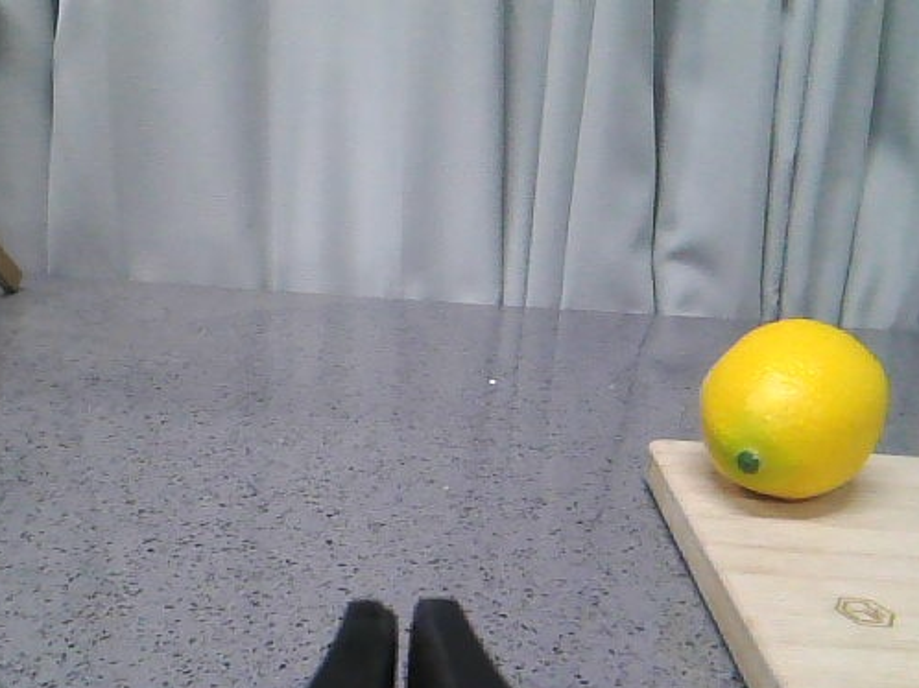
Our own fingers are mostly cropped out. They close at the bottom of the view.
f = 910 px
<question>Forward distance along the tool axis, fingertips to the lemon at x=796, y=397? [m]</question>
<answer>~0.216 metres</answer>
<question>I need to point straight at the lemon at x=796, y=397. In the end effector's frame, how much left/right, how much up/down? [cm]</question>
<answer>right: 14.7 centimetres, down: 4.3 centimetres</answer>
